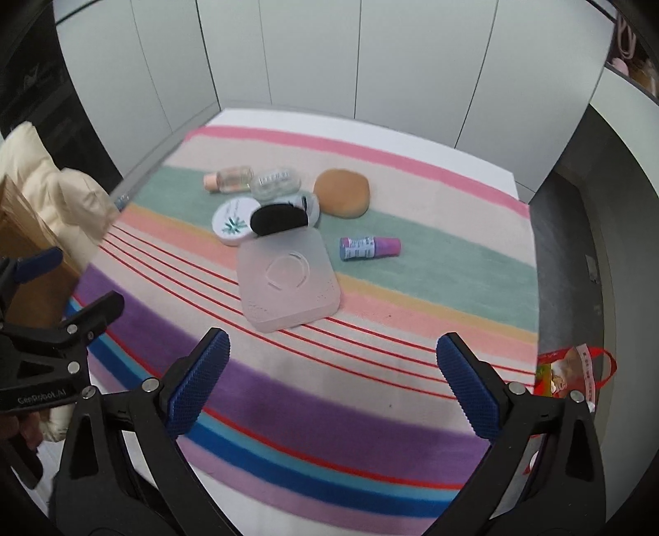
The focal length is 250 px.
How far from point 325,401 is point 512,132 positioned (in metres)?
1.083

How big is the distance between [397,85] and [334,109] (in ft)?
1.109

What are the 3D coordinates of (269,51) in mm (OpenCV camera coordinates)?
(-285, -975, 864)

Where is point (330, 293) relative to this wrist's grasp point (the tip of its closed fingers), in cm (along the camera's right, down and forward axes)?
(-0.2, -1.0, 7.2)

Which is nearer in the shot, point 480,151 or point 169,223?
point 169,223

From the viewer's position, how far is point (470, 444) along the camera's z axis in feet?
0.492

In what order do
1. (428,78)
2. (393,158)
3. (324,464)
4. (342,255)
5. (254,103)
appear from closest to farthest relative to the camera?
(324,464)
(342,255)
(393,158)
(428,78)
(254,103)

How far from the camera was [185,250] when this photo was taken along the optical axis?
0.810 ft

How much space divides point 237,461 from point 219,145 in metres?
0.407

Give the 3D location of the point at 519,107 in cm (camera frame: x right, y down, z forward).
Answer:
(70.2, -56.4, 61.3)

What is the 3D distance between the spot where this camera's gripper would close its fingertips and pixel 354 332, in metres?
0.083

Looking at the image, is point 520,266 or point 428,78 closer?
point 520,266

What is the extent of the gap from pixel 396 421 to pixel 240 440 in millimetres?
127

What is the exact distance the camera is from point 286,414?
0.171 m

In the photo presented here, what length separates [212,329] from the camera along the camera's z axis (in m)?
0.100

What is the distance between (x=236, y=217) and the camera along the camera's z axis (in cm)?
24.7

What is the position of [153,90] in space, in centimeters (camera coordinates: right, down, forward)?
(-87.9, -83.8, 80.8)

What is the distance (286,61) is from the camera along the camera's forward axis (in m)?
0.892

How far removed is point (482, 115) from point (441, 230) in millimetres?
846

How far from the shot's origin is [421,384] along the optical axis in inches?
7.17

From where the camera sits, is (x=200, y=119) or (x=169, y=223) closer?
(x=169, y=223)

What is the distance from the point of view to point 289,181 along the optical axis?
27.9 centimetres

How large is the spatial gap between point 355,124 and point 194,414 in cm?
41.1

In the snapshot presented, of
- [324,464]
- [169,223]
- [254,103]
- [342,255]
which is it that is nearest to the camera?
[324,464]

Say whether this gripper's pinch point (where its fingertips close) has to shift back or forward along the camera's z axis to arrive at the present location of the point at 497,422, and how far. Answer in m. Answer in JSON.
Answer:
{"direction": "back", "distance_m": 0.077}

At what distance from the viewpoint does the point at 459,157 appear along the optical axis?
0.330 m

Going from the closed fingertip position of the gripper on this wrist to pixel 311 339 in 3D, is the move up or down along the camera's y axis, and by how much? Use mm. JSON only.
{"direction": "down", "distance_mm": 30}
